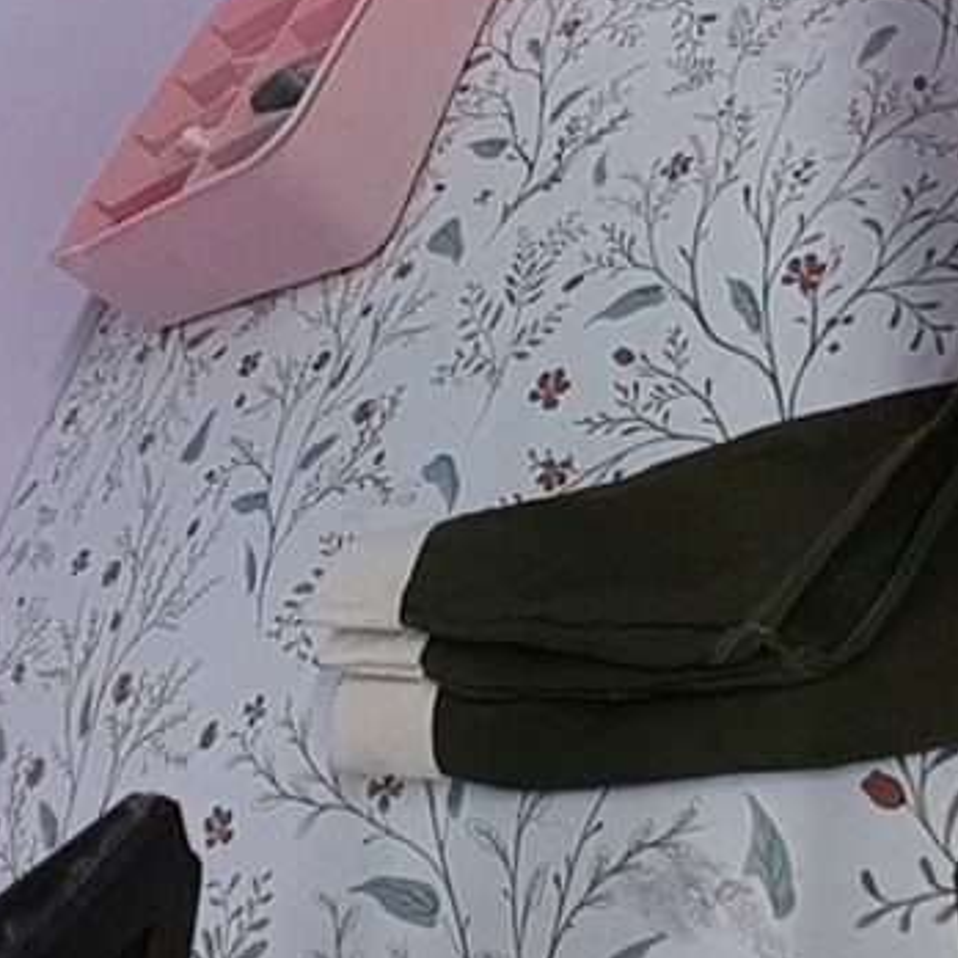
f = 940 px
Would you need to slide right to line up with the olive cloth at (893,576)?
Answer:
Yes.
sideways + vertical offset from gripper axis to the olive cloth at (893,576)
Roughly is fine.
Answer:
8 cm to the right; 5 cm down.
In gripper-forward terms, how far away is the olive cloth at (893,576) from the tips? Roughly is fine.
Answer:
About 11 cm.
